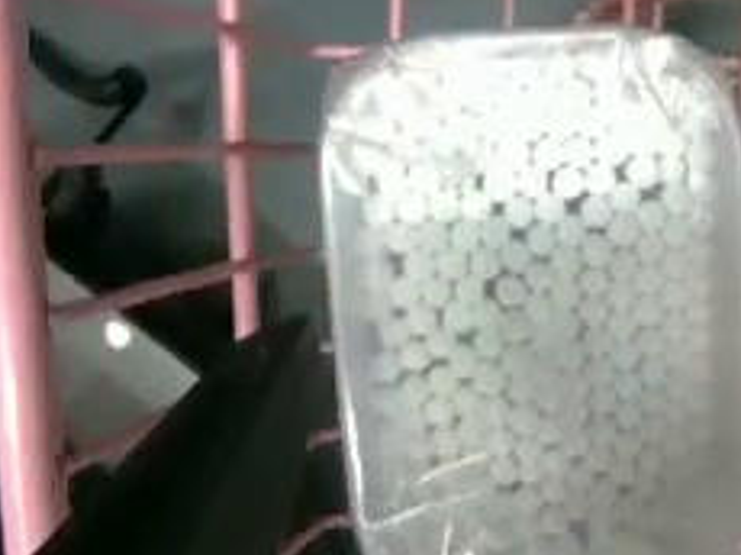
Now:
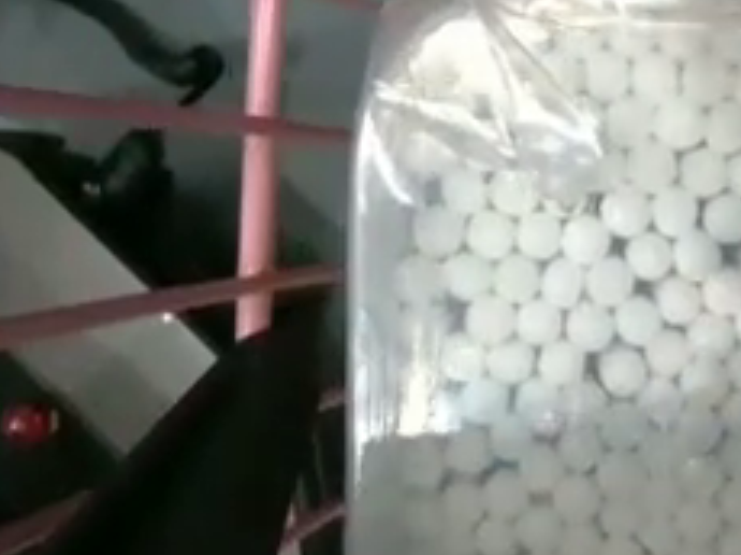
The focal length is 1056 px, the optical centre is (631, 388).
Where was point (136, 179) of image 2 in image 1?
[78, 200]
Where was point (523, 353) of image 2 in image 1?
[444, 285]
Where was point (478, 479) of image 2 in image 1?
[423, 373]
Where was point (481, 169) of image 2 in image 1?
[402, 167]
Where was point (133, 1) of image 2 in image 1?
[49, 27]
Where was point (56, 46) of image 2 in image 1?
out of view
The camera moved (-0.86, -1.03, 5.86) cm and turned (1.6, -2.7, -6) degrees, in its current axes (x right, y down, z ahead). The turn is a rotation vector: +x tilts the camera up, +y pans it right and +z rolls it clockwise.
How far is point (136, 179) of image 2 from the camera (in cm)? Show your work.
Same point in image 1: (78, 200)
Lens distortion: small
Without the rotation = (78, 200) rotated by (-1.6, 2.7, 6) degrees = (163, 182)
Parallax in x = 163 - 136 = 27 px
Pixels from centre = 163 - 631 = -468 px
Depth = (focal length · move right - pixels from centre · move ahead) / parallax = (1056 · (-0.86) - (-468) · 5.86) / 27 = (-908.16 - (-2742.48)) / 27 = 1834.32 / 27 = 67.9 cm
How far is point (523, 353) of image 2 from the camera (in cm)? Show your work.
Same point in image 1: (444, 285)
Lens distortion: small
Without the rotation = (444, 285) rotated by (-1.6, 2.7, 6) degrees = (505, 299)
Parallax in y = 299 - 353 = -54 px
Pixels from centre = 299 - 388 = -89 px
Depth = (focal length · move down - pixels from centre · move ahead) / parallax = (1056 · (-1.03) - (-89) · 5.86) / (-54) = (-1087.68 - (-521.54)) / (-54) = -566.14 / (-54) = 10.5 cm
